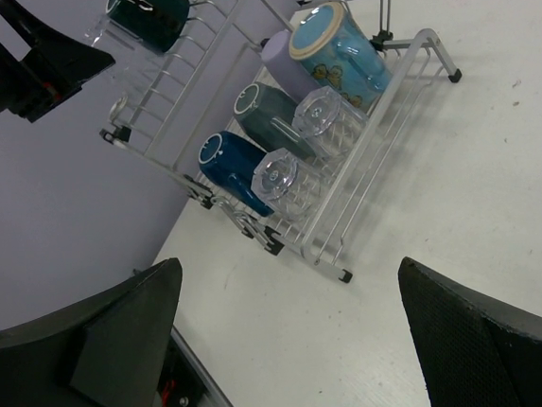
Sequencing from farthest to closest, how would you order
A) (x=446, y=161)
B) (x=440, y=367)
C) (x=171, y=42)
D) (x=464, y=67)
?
(x=171, y=42), (x=464, y=67), (x=446, y=161), (x=440, y=367)

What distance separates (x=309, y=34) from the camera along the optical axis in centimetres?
44.7

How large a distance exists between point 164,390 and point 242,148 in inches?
15.50

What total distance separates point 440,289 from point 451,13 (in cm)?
55.4

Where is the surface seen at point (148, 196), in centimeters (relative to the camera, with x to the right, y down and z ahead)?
(-26.4, -1.5, 82.2)

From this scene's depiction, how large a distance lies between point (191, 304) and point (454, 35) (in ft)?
1.94

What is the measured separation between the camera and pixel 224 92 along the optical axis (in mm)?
840

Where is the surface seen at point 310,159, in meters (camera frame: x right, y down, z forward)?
(0.056, -0.062, 0.526)

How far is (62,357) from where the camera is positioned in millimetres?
76

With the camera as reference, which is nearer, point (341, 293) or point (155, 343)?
point (155, 343)

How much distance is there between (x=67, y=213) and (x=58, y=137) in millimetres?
146

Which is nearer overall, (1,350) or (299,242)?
(1,350)

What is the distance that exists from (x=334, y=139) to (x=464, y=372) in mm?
345

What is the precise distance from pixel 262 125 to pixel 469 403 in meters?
0.43

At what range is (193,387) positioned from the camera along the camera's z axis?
21.86 inches

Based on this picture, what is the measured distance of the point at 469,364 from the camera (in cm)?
8.6

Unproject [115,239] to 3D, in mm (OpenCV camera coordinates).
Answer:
(-330, 78, 807)

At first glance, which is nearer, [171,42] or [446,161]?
[446,161]

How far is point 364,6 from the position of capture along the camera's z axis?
677 mm

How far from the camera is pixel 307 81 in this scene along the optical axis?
1.726 feet

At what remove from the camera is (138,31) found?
514 millimetres

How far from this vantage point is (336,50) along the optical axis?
43.0 centimetres

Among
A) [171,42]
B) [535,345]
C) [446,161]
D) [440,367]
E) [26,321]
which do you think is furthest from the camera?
[26,321]
